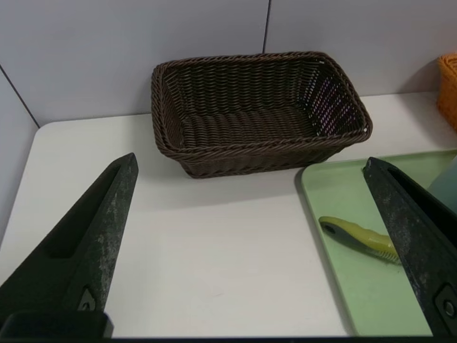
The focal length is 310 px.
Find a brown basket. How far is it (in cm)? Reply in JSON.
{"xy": [260, 112], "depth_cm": 55.8}
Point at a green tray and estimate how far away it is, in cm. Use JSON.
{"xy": [381, 305], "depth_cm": 36.8}
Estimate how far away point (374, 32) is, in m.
0.505
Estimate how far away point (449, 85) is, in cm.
54.0
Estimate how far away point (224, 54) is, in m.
0.497
